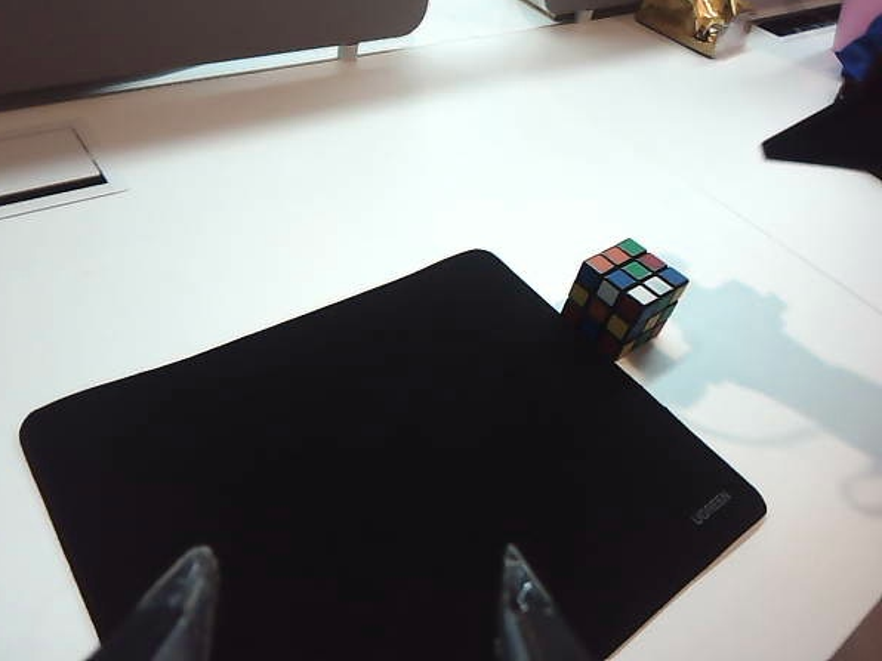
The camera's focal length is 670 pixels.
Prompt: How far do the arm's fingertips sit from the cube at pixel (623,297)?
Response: 407 mm

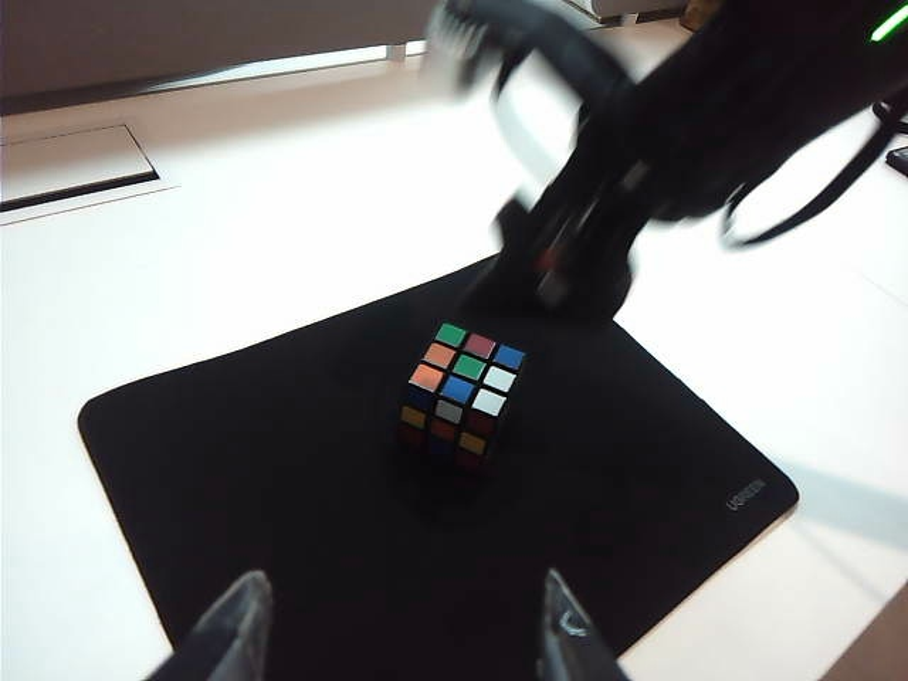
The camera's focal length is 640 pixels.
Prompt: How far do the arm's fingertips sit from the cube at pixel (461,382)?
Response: 275 mm

